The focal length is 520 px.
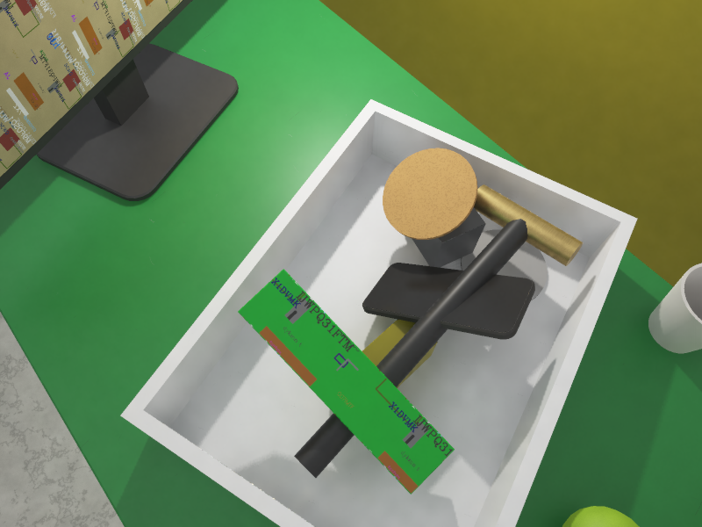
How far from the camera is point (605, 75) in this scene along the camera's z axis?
82.6cm

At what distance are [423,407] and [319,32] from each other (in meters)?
0.534

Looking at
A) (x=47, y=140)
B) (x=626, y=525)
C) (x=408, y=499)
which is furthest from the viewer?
(x=47, y=140)

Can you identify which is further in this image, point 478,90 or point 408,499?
point 478,90

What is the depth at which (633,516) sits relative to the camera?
1.485ft

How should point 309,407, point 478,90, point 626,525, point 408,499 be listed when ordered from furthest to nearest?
1. point 478,90
2. point 309,407
3. point 408,499
4. point 626,525

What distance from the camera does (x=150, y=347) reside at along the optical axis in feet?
1.694

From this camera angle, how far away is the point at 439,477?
1.515ft

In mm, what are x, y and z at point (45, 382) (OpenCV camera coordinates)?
(-293, 114, 498)

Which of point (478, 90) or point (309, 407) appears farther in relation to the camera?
point (478, 90)

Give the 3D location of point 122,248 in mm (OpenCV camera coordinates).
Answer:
(-250, -17, 568)

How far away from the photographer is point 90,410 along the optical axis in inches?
19.16

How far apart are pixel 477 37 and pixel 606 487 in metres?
0.819

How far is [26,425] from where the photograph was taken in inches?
54.74

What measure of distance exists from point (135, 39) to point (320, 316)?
405 millimetres

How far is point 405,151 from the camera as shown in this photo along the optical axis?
594mm

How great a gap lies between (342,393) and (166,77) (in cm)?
49.3

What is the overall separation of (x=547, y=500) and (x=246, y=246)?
0.384 m

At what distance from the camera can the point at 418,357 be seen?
0.446 metres

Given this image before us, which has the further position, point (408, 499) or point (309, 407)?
point (309, 407)

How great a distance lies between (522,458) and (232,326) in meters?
0.279

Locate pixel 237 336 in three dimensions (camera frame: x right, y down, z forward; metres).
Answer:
(-0.113, 0.073, 0.520)

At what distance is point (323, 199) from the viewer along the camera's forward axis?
556 mm
